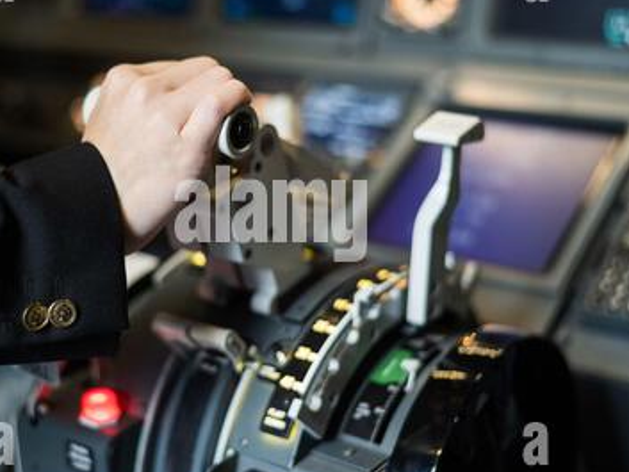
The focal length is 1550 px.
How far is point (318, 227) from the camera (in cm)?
83.2
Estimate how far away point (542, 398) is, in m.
0.85
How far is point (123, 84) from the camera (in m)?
0.73
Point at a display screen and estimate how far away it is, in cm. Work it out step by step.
Pixel: (503, 193)
Edges: (371, 232), (615, 141)
Apparent size = √((615 - 371)² + (232 - 141)²) = 260 px
Actual size ≈ 19.0 cm
Distance = focal length × actual size / apparent size = 1550 × 19.0 / 260 = 113.3 cm
